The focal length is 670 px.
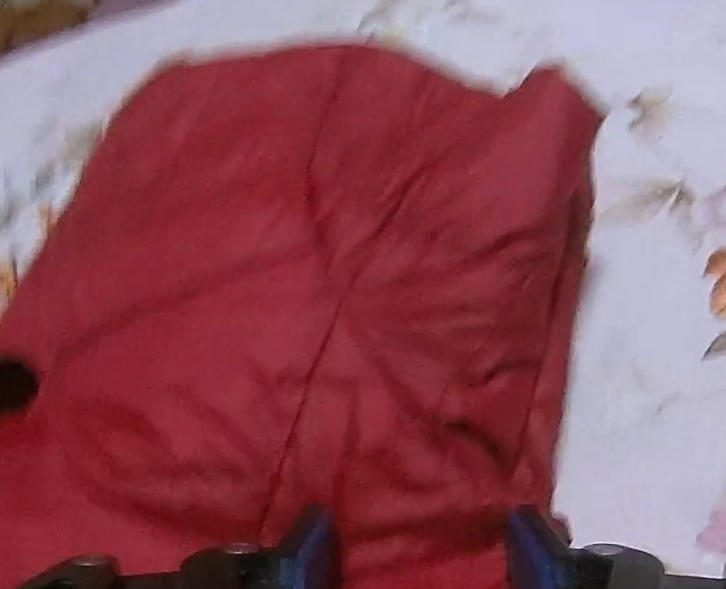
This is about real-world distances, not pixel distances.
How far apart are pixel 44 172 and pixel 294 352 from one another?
387 millimetres

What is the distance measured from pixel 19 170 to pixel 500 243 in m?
0.459

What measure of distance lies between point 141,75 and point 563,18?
0.357 m

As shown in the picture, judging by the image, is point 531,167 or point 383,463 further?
point 531,167

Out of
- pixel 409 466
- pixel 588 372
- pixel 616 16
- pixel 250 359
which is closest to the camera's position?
pixel 409 466

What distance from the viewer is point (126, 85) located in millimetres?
553

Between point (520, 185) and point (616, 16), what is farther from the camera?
point (616, 16)

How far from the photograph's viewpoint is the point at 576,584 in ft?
0.290

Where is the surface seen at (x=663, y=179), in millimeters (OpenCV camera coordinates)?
(135, -55, 284)

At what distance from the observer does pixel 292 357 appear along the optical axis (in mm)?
180

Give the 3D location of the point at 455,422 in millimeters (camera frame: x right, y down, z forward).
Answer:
(23, 32, 164)

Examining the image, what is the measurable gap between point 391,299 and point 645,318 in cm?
10.5

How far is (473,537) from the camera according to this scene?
5.79 inches

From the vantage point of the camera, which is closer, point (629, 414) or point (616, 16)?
point (629, 414)

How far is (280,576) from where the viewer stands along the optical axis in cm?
9.5

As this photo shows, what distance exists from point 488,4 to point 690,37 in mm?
160

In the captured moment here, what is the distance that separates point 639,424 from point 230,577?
154 millimetres

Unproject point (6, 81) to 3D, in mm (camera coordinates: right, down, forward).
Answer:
(-431, -264, 705)

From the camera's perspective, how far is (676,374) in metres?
0.209

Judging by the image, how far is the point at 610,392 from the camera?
0.691 feet

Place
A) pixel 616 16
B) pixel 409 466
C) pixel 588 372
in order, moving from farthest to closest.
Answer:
pixel 616 16, pixel 588 372, pixel 409 466

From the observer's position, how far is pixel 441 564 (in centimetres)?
14.4

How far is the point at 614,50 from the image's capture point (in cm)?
38.4
